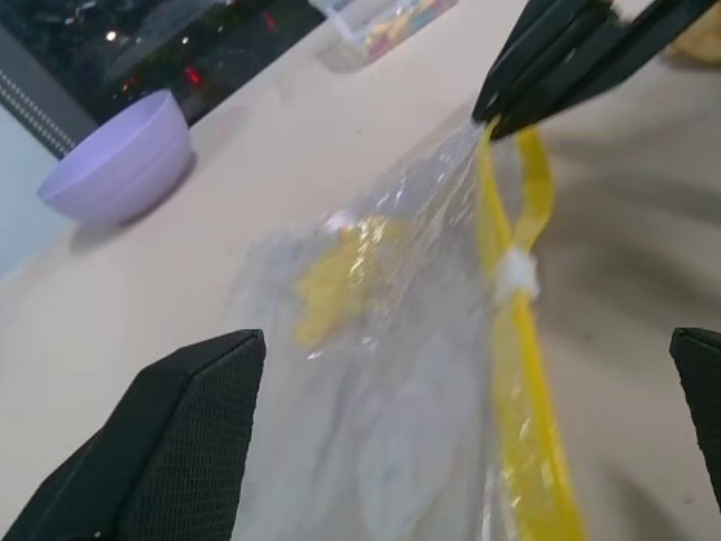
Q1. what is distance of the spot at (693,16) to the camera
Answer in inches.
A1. 6.0 in.

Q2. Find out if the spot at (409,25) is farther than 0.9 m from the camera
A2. No.

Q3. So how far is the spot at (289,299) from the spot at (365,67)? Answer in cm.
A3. 24.1 cm.

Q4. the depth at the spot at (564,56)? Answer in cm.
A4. 17.1 cm.

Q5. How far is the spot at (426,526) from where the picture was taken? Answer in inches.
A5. 6.0 in.

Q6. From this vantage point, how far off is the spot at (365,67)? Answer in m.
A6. 0.444 m.

